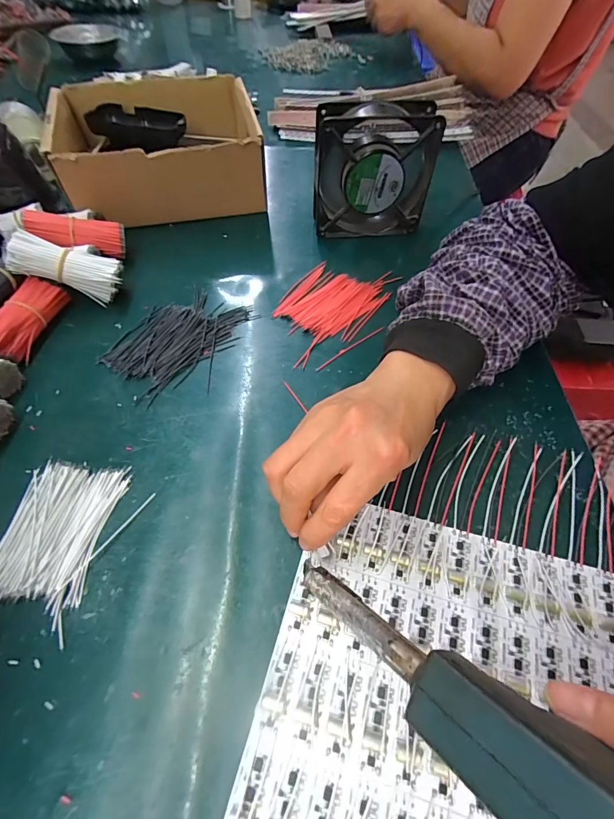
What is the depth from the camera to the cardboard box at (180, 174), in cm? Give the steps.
Edge pixels: (41, 147), (264, 147)
True size across the view ≈ 26.8 cm
Size in pixels = 264 − 41 = 223 px
Focal length ≈ 380 px
Distance = focal length × true size / size in pixels = 380 × 26.8 / 223 = 45.7 cm
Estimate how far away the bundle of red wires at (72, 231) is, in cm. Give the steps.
Edge pixels: (19, 219), (125, 242)
True size across the view ≈ 10.9 cm
Size in pixels = √((125 − 19)² + (242 − 219)²) = 108 px
Distance = focal length × true size / size in pixels = 380 × 10.9 / 108 = 38.4 cm
